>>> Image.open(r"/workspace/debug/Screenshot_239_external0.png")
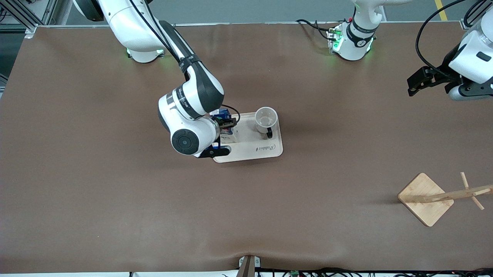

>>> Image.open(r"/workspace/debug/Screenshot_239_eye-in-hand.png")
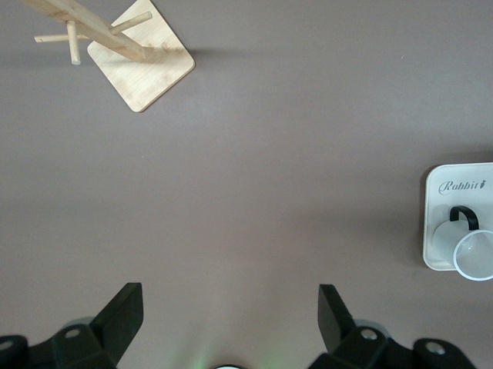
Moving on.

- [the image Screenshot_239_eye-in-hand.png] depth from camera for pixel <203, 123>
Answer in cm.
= 60.2
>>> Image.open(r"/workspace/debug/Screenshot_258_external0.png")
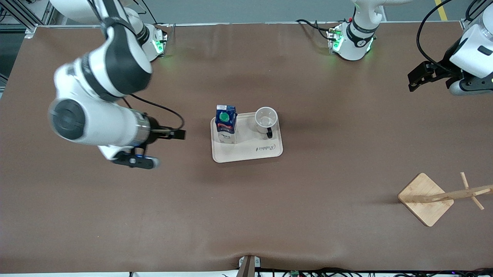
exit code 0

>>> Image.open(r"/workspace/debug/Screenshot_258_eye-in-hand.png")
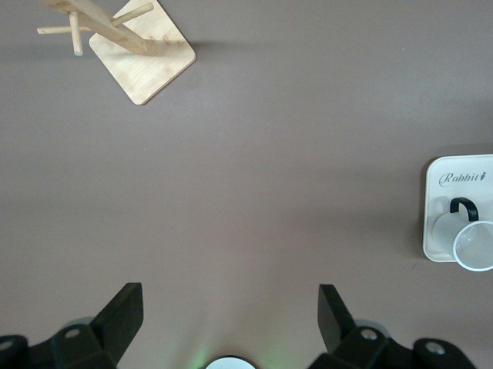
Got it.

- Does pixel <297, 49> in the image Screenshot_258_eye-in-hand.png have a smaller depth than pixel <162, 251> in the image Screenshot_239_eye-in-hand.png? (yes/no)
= yes
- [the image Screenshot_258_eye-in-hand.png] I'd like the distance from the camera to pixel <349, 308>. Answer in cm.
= 65.9
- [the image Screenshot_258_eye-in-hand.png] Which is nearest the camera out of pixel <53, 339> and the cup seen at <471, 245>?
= pixel <53, 339>
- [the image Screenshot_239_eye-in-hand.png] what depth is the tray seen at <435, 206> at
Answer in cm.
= 59.7
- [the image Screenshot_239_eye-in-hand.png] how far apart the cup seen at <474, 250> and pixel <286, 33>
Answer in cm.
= 55.4
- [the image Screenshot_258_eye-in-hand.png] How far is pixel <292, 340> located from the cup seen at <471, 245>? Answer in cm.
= 42.5
